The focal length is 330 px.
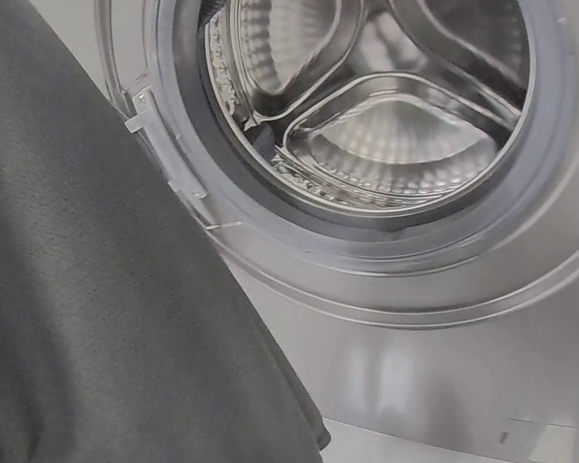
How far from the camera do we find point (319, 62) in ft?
1.705

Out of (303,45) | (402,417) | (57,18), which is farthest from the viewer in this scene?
(303,45)

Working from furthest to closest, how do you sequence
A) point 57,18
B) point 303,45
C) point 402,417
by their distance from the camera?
point 303,45, point 402,417, point 57,18

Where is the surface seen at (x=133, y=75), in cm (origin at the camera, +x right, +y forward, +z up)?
(-14.7, 31.7, 17.0)

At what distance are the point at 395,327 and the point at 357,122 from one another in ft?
1.115

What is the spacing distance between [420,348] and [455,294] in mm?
73

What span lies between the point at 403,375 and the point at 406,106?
1.206ft

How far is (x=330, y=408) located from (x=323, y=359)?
112 mm

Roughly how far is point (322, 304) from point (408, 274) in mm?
103

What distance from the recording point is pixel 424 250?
29.0 centimetres

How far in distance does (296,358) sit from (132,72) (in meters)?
0.398

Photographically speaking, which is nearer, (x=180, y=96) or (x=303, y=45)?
(x=180, y=96)

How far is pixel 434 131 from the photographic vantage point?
1.654 ft

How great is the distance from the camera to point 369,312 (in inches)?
13.70

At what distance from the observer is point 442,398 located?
34.9 cm

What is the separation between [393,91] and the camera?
1.644 ft

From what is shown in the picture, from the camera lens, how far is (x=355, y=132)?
56.1cm

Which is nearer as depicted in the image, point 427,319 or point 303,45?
point 427,319

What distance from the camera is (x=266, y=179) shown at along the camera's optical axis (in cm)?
39.3

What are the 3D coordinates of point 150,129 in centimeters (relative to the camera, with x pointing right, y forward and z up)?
(-14.1, 34.2, 11.6)

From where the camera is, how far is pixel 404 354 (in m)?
0.347

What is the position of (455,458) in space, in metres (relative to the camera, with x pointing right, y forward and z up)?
(0.235, 0.367, -0.266)

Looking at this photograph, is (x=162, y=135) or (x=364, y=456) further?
(x=364, y=456)
